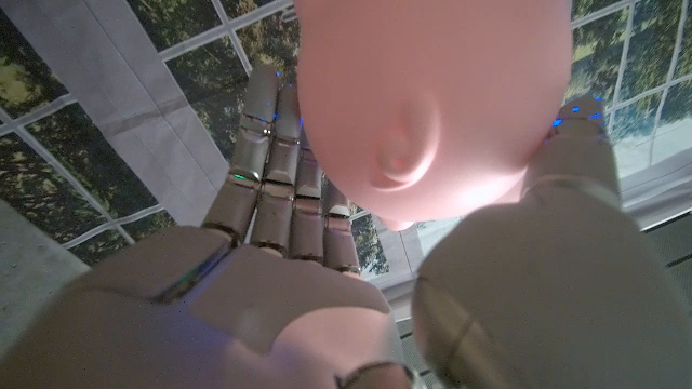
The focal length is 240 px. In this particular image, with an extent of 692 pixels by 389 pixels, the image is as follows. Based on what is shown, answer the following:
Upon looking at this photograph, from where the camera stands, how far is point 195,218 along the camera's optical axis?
1.601 feet

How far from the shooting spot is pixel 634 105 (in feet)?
1.755

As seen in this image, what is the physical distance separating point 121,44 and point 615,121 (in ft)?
3.147

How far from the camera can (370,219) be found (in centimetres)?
54.8

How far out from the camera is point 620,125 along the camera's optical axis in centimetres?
54.8

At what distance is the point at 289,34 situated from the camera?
39.7 centimetres

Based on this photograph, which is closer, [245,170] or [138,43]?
[245,170]

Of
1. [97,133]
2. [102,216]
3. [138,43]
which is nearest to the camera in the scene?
[138,43]

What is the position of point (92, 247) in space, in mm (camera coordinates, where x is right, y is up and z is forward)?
(-517, -83, 486)

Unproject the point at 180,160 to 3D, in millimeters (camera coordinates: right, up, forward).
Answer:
(-310, 72, 441)

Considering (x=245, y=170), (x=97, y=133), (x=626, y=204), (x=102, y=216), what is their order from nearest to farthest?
1. (x=245, y=170)
2. (x=97, y=133)
3. (x=102, y=216)
4. (x=626, y=204)

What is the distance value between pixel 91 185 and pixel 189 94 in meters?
0.247

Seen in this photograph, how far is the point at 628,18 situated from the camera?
473 mm

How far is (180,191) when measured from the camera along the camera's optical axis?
46.3 centimetres

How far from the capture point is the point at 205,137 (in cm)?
43.4

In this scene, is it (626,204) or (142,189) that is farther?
(626,204)

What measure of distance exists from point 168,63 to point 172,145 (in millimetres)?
123

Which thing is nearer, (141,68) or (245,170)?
(245,170)

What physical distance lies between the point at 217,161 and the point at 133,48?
0.189 metres

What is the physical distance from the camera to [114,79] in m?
0.383

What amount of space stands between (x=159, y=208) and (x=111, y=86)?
0.653 ft

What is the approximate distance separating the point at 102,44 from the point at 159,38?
80mm

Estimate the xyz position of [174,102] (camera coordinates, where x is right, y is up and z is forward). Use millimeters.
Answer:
(-295, 157, 407)
